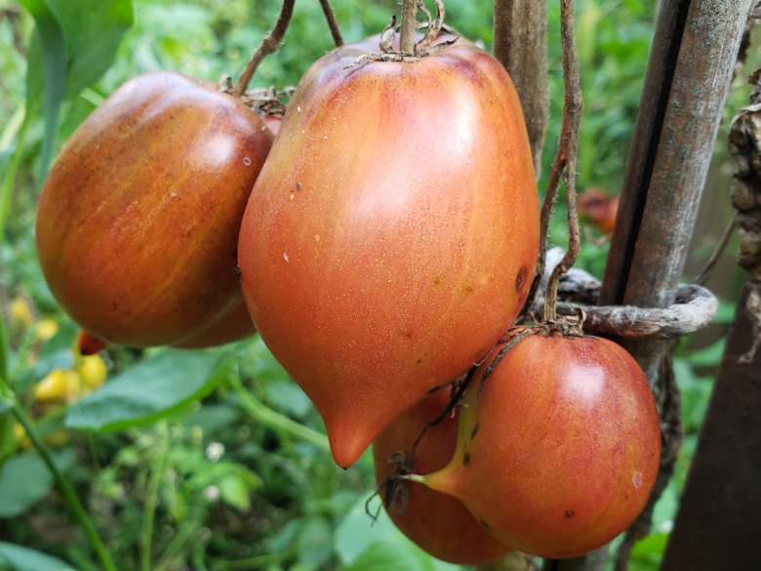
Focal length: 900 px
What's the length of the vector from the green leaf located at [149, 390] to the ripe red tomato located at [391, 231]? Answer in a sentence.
The actual distance between the green leaf located at [149, 390] and the ripe red tomato located at [391, 231] is close to 21.5 centimeters.
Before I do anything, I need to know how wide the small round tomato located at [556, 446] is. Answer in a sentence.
A grasp on the small round tomato located at [556, 446] requires a jaw opening of about 5.0 centimeters.
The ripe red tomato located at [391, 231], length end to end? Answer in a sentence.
Taking its longest dimension, the ripe red tomato located at [391, 231] measures about 8.8 centimeters.
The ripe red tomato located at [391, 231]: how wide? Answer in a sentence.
The estimated width of the ripe red tomato located at [391, 231] is 6.0 centimeters.
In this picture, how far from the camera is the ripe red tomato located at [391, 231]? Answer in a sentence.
Measured from the camera, the ripe red tomato located at [391, 231] is 18.1 centimeters away.
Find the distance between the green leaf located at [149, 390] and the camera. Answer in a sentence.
From the viewpoint of this photo, the green leaf located at [149, 390] is 36.6 centimeters away.
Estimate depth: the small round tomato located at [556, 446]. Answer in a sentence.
Relative to the camera, the small round tomato located at [556, 446] sits at a depth of 19.9 centimeters.
